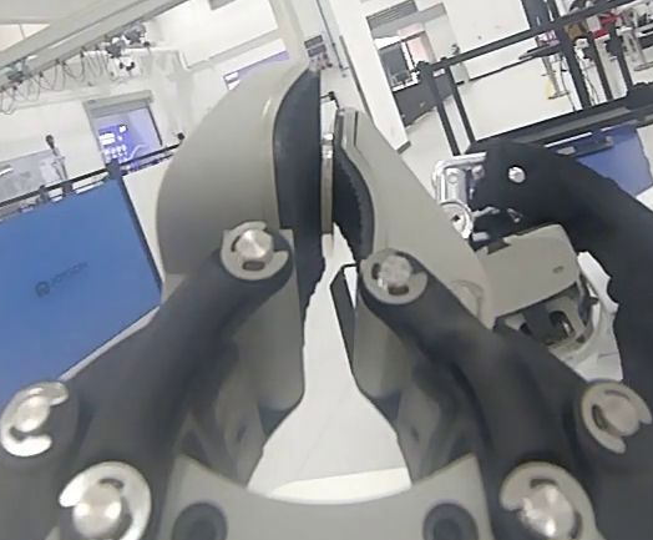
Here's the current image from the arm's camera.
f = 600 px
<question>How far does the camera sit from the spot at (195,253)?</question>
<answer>10.6 centimeters</answer>
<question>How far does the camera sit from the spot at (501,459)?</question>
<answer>7.3 centimeters</answer>
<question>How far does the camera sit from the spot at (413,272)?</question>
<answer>9.2 centimeters</answer>
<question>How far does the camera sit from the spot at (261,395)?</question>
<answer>9.7 centimeters</answer>
